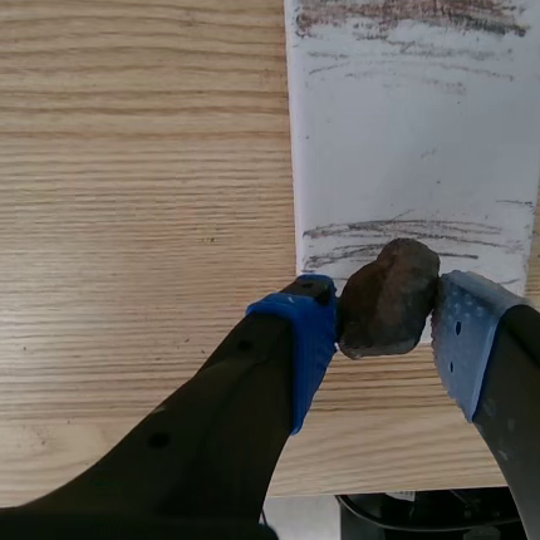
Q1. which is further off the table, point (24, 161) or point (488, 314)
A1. Point (488, 314)

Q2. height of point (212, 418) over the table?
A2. 0.065 m

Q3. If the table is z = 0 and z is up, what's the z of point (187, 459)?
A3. 0.074 m

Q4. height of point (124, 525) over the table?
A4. 0.091 m

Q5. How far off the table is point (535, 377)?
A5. 0.053 m

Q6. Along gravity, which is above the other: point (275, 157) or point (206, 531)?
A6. Point (206, 531)

